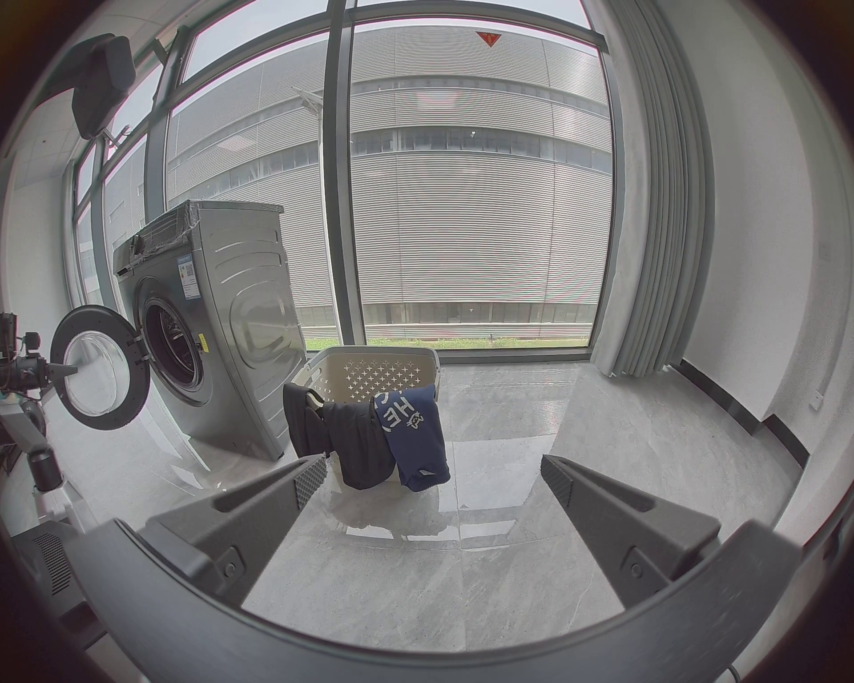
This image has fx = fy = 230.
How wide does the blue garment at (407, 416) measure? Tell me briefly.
Measured across, the blue garment at (407, 416) comes to 12.0 centimeters.
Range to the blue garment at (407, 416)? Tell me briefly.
The blue garment at (407, 416) appears at a camera distance of 46.5 centimeters.
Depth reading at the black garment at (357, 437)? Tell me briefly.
In this image, the depth of the black garment at (357, 437) is roughly 48.9 centimeters.
